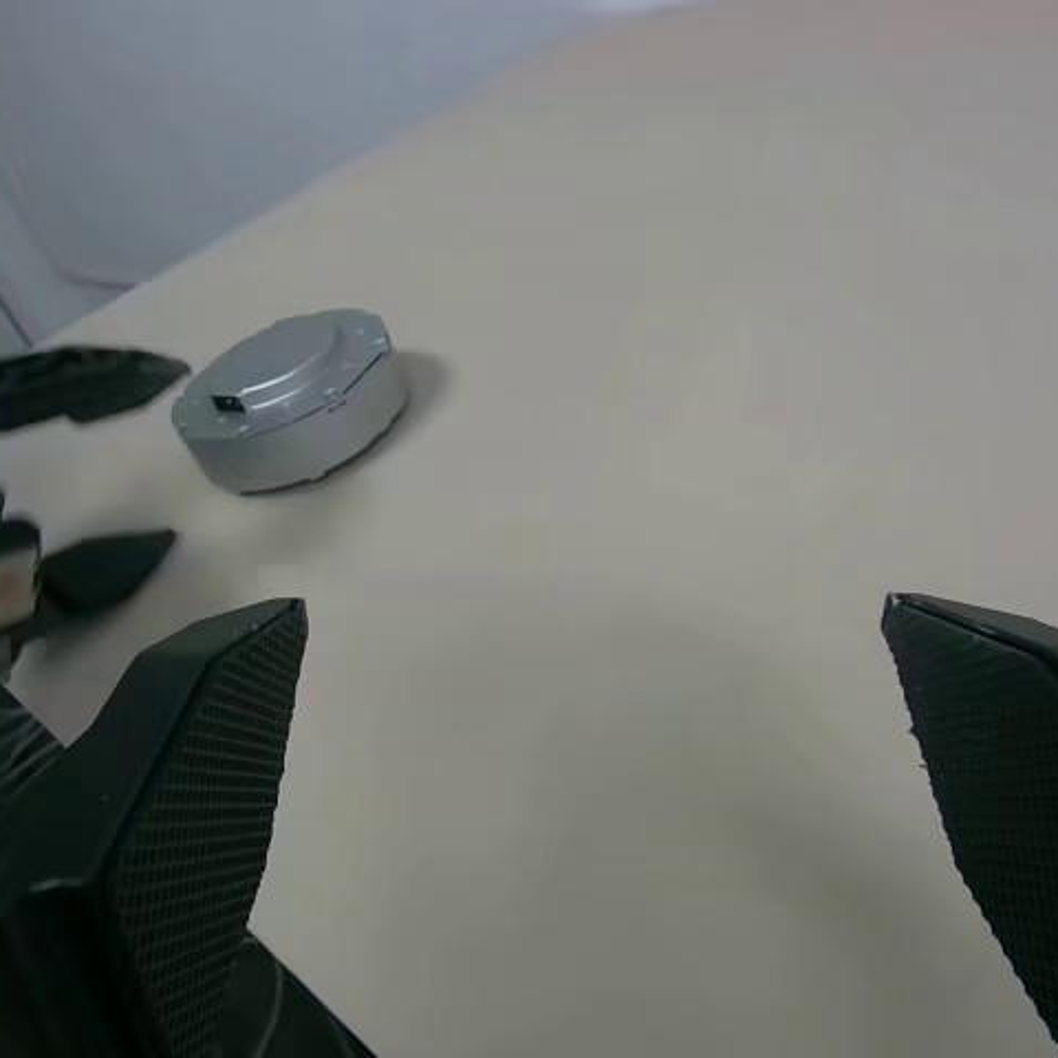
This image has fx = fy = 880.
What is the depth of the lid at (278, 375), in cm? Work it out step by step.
Physical size: about 9.1 cm
Edges: (178, 426), (383, 324)
Size in pixels = sqrt((383 - 178)^2 + (426 - 324)^2) = 229 px
Depth = focal length * physical size / size in pixels = 880 * 9.1 / 229 = 35.0 cm
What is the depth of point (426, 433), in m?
0.35
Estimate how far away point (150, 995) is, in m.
0.06
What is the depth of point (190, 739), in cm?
6.7
